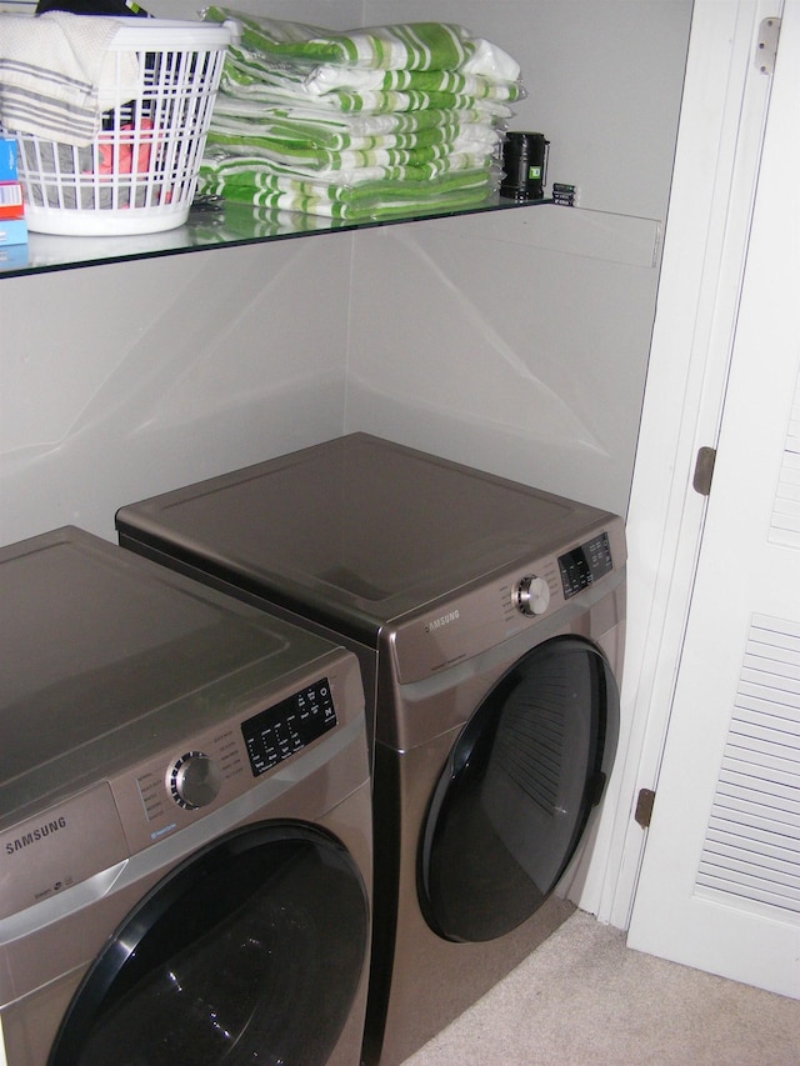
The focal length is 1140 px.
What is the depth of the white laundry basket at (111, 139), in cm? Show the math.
Edges: (0, 118), (211, 118)
Actual size: about 24.0 cm
Size in pixels = 211 - 0 = 211 px
Distance = focal length * actual size / size in pixels = 1140 * 24.0 / 211 = 129.7 cm
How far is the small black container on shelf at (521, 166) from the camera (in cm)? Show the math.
Edges: (527, 132), (520, 201)
Actual size: about 11.5 cm
Size in pixels = sqrt((527 - 520)^2 + (201 - 132)^2) = 69 px
Distance = focal length * actual size / size in pixels = 1140 * 11.5 / 69 = 190.0 cm
